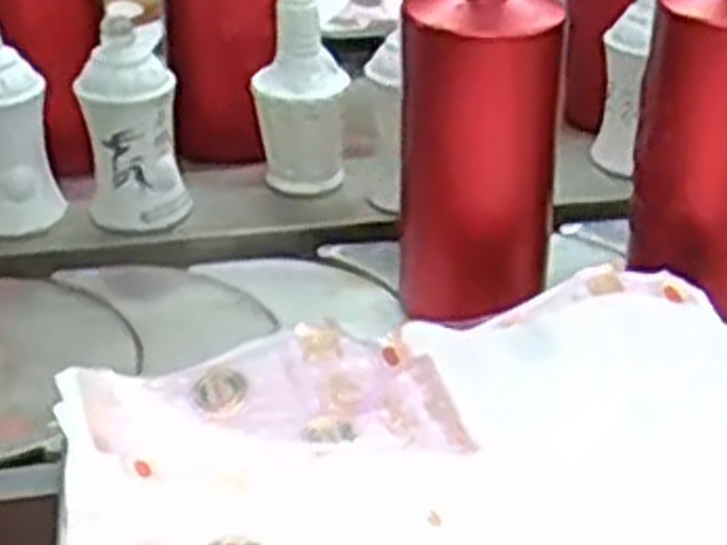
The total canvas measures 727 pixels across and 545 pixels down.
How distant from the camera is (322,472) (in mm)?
559

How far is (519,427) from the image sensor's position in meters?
0.596

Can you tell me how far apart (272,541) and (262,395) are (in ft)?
0.307

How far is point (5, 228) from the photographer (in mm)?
799

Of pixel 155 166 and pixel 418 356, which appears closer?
pixel 418 356

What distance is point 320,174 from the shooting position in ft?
2.705

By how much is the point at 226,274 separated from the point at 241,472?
0.818 ft

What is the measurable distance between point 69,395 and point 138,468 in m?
0.058

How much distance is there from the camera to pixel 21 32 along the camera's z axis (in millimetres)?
877

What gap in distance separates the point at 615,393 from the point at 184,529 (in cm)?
22.5

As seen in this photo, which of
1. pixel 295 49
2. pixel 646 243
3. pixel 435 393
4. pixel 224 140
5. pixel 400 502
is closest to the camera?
pixel 400 502

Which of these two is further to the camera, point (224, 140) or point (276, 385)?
point (224, 140)

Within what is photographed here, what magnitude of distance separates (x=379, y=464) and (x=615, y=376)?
0.137 metres

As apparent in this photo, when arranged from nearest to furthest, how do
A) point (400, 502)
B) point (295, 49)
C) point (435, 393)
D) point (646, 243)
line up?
point (400, 502), point (435, 393), point (646, 243), point (295, 49)

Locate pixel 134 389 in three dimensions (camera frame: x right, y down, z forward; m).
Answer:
(-0.104, 0.053, 0.596)

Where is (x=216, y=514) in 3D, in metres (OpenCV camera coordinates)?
(-0.060, 0.098, 0.529)

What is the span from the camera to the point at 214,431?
1.885 feet

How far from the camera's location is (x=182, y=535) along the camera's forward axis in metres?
0.514

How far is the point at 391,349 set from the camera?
2.047 feet

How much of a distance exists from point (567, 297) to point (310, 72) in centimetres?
25.3

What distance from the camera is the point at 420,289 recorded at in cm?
71.1

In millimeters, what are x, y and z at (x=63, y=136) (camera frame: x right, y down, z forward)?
(-190, -86, 845)

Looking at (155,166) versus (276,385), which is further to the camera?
(155,166)
